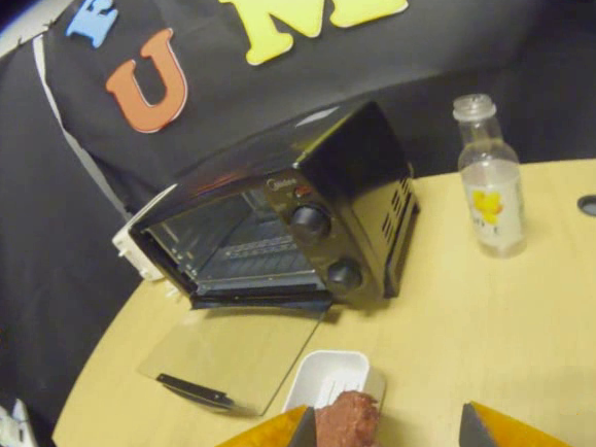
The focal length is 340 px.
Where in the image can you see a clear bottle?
(492, 177)

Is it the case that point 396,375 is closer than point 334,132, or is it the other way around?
point 396,375

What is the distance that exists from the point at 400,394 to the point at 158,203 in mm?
453

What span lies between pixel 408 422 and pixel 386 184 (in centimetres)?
30.1

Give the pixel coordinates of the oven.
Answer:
[281,218]

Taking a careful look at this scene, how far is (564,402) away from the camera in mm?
155

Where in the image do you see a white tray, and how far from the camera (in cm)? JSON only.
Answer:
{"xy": [338, 378], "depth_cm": 28.6}

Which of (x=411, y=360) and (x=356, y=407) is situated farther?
(x=411, y=360)

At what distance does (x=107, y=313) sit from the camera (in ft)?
3.468

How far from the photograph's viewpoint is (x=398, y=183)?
1.417 feet

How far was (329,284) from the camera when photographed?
0.343m

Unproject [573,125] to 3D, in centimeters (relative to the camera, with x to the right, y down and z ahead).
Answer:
(49.2, -25.1, 44.4)

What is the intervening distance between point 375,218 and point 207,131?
61.5 cm

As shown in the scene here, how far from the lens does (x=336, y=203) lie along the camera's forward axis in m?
0.290

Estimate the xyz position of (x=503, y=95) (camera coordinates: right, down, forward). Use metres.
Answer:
(0.352, -0.294, 0.488)

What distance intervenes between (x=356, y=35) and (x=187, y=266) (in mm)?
559

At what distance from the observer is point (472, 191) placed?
0.986ft

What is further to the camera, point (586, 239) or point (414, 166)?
point (414, 166)

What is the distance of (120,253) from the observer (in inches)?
30.49

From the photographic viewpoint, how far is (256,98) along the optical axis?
696mm
